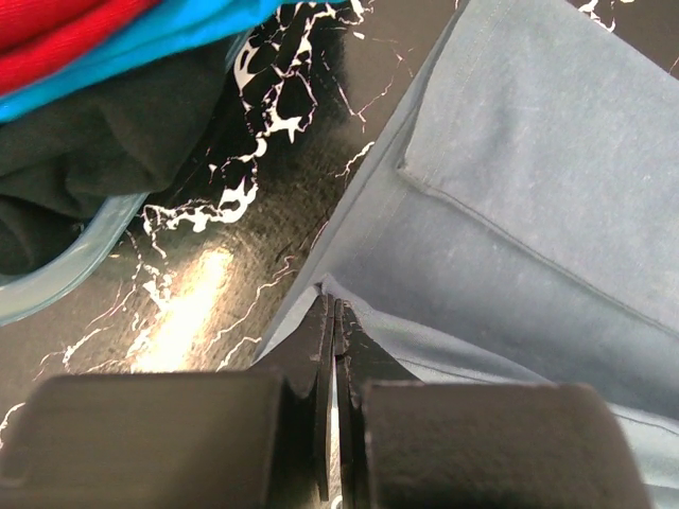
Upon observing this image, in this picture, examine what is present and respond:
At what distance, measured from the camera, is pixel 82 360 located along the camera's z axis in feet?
0.76

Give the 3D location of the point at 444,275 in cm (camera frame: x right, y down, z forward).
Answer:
(5.9, 1.0, 23.7)

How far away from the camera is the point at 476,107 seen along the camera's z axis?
0.23 metres

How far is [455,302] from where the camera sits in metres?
0.24

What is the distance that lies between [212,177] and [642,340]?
26.8cm

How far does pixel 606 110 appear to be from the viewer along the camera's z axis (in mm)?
236

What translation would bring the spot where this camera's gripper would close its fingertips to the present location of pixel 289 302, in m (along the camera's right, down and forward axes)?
(-0.027, 0.006, 0.085)

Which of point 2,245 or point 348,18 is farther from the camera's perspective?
point 348,18

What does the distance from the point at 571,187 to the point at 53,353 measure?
310 mm

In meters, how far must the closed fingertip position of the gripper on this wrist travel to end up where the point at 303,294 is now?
0.08

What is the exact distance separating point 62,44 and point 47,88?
29 mm

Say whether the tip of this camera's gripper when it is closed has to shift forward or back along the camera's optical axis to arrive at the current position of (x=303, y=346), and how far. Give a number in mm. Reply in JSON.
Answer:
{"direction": "back", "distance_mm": 49}

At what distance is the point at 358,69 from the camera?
230 millimetres

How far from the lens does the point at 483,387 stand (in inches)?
1.33

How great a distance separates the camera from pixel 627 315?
0.24 m

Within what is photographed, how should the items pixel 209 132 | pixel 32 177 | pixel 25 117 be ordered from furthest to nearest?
1. pixel 209 132
2. pixel 32 177
3. pixel 25 117

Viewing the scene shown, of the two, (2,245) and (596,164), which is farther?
(596,164)

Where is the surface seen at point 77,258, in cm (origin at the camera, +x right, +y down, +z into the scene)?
(-9.9, 0.0, 15.4)

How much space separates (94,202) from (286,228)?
9.6cm

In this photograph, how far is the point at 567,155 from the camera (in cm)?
23.6

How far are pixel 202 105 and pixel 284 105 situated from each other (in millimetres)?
103

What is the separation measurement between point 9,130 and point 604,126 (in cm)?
28.1

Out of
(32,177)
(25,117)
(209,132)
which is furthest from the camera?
(209,132)

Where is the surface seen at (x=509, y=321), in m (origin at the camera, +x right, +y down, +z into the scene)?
(0.098, 0.037, 0.240)

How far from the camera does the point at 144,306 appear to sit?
0.758 feet

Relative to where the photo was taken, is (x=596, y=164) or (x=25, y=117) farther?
(x=596, y=164)

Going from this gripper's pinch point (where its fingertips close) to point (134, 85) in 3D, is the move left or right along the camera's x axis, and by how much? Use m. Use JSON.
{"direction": "left", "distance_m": 0.059}
